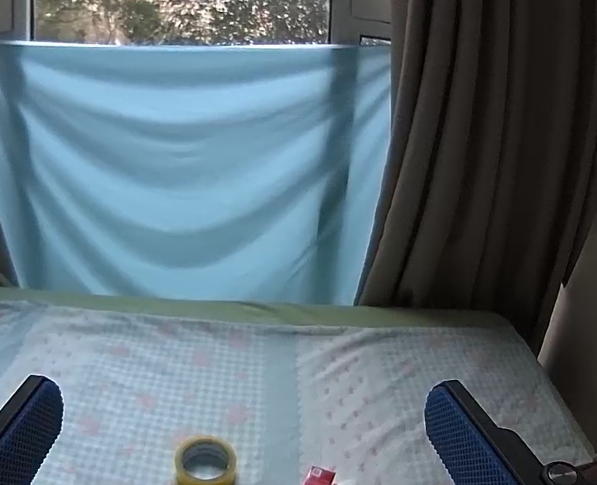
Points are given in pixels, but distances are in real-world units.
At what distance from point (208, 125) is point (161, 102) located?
142mm

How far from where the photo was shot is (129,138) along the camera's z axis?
3.556 feet

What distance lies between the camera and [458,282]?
1.114 m

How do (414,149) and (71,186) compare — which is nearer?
(414,149)

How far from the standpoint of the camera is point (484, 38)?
84.9 centimetres

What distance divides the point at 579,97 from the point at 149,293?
1.338 metres

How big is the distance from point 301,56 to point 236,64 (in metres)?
0.167

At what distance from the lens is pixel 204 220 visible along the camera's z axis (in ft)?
3.919

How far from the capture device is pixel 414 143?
933 mm

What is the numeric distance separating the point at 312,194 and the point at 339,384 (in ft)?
1.837

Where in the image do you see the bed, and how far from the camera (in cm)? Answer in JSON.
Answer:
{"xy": [386, 391], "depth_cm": 80.1}

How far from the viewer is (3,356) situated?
75.4cm

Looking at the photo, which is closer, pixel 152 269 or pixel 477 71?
pixel 477 71

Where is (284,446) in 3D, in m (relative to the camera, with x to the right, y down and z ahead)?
(-0.017, 0.343, 0.669)

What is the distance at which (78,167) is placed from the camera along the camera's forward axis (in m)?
1.100

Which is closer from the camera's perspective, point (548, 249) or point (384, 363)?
point (384, 363)

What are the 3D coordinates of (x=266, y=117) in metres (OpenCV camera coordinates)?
(-0.079, -0.328, 1.097)

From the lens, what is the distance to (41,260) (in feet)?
3.957
